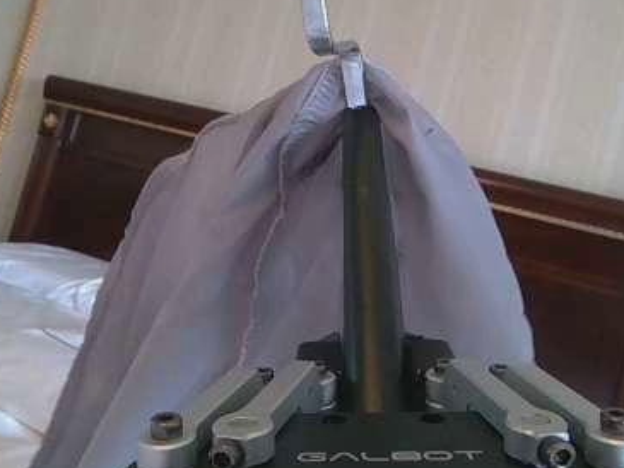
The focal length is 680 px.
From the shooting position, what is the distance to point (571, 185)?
1718mm

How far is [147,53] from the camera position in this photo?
84.77 inches

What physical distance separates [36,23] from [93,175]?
62.9 centimetres

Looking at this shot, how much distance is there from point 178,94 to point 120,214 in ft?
1.354

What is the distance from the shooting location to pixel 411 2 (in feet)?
6.211

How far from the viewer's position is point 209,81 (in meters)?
2.076

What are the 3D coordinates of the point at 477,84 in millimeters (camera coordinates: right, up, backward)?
(455, 411, -1817)

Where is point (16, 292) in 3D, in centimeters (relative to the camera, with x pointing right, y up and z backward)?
(-60.8, -12.0, -141.0)

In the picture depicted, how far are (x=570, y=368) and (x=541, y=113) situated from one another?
25.95 inches

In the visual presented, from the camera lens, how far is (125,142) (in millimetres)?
2090

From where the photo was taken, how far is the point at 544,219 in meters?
1.678

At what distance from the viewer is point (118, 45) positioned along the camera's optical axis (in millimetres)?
2192

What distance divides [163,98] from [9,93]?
0.597m

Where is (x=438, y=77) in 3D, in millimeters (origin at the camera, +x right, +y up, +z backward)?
(353, 437, -1851)

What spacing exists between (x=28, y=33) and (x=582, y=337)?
2000 millimetres

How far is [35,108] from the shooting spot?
2275mm

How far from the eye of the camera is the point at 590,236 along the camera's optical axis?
64.58 inches
